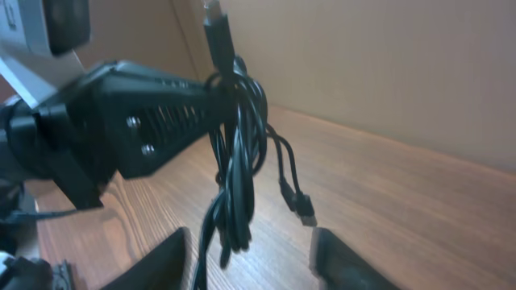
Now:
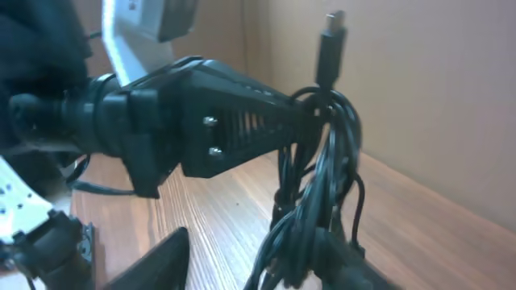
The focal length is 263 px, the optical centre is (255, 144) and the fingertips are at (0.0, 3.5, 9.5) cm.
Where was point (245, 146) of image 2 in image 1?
[176, 138]
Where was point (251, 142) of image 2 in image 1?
[181, 133]
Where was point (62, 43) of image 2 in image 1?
out of view
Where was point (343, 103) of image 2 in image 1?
[246, 80]
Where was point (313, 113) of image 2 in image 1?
[226, 94]
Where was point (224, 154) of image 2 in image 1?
[157, 150]
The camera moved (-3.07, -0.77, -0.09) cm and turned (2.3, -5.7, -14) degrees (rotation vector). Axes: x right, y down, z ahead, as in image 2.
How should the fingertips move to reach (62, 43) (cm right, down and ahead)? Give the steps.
In image 1: out of view, so can't triangulate
Depth by eye ≈ 16.3 cm
Right of the camera = (x − centre x) × depth ÷ focal length = (62 − 255) × 16.3 ÷ 263 = -12.0 cm
Down from the camera = (y − centre y) × depth ÷ focal length = (43 − 144) × 16.3 ÷ 263 = -6.3 cm
Offset = (right, down, depth) − fingertips = (-12.0, -6.3, 16.3) − (0.0, 3.5, 9.5) = (-12.0, -9.8, 6.8) cm
Between the fingers? no
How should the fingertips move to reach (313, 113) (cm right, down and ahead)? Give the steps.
In image 1: (226, 94)
Lens distortion: small
Corrected for the turn = (226, 94) rotated by (-2.3, 5.7, 14) degrees = (264, 103)
Parallax in x = 264 − 313 = -49 px
Pixels from centre = 264 − 255 = 9 px
Depth = (focal length × move right − pixels from centre × move ahead) ÷ parallax = (263 × (-3.07) − 9 × (-0.09)) ÷ (-49) = (-807.41 − (-0.81)) ÷ (-49) = -806.6 ÷ (-49) = 16.5 cm
Right of the camera = (x − centre x) × depth ÷ focal length = (313 − 255) × 16.5 ÷ 263 = 3.6 cm
Down from the camera = (y − centre y) × depth ÷ focal length = (113 − 144) × 16.5 ÷ 263 = -1.9 cm
Offset = (right, down, depth) − fingertips = (3.6, -1.9, 16.5) − (0.0, 3.5, 9.5) = (3.6, -5.4, 7.0) cm
Between the fingers? no
